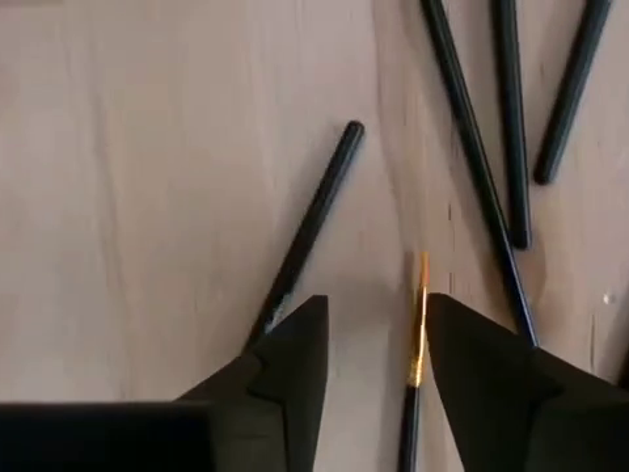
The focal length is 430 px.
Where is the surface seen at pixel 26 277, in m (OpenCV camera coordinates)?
(-0.083, 0.012, 0.129)

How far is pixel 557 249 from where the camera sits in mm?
110

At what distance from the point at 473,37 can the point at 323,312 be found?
0.081 m

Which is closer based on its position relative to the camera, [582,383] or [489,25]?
[582,383]

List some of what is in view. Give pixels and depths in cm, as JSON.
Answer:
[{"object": "orange-tipped brush", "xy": [417, 353], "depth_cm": 11.4}]

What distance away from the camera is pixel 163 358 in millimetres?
125

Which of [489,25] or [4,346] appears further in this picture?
[4,346]

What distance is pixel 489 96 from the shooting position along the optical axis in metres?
0.109

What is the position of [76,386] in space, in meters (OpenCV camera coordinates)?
(-0.070, 0.044, 0.129)

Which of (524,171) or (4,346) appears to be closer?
(524,171)

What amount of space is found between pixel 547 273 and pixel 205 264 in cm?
9.4

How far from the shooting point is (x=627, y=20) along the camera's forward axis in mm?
103

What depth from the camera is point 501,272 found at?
0.111 metres

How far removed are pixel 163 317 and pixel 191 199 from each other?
0.035 m

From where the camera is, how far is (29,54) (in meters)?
0.123

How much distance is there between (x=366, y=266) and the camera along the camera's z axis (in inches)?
4.58

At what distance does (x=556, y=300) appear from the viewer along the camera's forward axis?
111 mm

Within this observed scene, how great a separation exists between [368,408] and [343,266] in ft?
0.135
